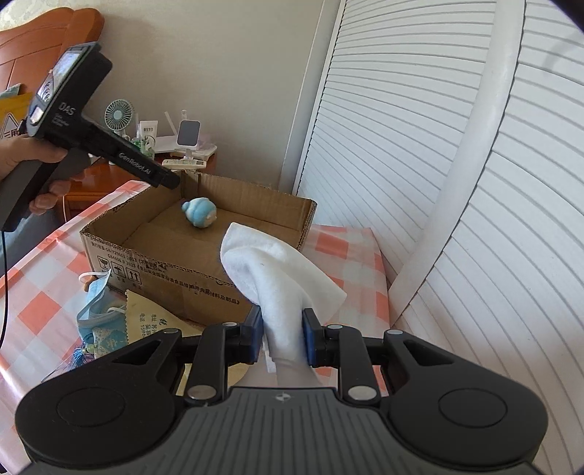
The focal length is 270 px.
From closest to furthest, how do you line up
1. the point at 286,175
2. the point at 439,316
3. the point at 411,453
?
the point at 411,453 → the point at 439,316 → the point at 286,175

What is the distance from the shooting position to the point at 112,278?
0.927 feet

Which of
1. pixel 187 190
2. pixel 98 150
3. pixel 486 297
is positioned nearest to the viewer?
pixel 98 150

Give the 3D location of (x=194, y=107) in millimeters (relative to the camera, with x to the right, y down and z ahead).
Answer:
(-329, -518, 855)

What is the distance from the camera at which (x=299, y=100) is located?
35.29 inches

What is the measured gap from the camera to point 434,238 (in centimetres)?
32.8

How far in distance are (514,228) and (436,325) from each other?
6.51 inches

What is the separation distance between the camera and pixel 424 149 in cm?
39.1

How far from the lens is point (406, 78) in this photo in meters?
0.413

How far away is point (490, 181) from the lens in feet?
0.780

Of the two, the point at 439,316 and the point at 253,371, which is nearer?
the point at 253,371

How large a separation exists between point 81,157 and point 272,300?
0.683 feet

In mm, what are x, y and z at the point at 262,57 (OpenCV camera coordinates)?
(-80, -681, 787)

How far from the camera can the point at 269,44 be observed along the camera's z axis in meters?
0.760

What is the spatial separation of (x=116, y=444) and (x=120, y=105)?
35.54 inches

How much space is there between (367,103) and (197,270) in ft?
1.764

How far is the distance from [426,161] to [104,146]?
0.440 meters

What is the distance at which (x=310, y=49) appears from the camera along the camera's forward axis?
30.99 inches

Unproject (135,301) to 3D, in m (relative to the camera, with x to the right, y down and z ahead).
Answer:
(-0.148, 0.050, 0.238)

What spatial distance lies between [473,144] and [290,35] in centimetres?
82.9

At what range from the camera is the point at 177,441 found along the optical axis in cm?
4.2

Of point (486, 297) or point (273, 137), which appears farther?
point (273, 137)

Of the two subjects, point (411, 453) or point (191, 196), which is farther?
point (191, 196)
